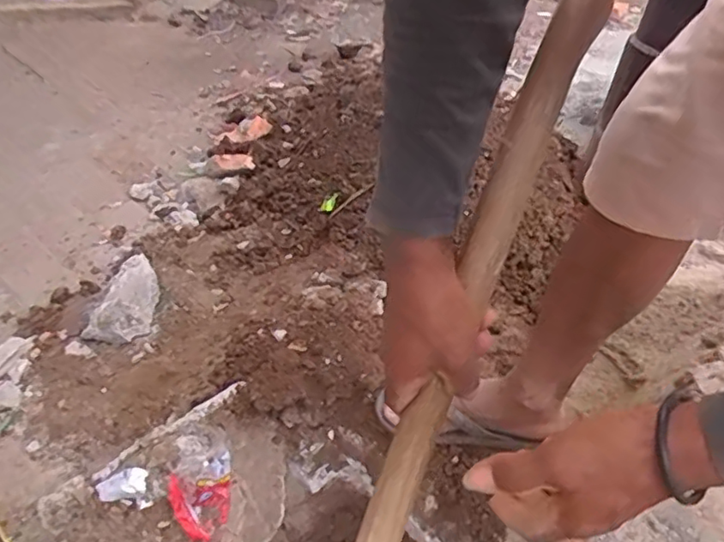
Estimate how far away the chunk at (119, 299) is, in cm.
95.3
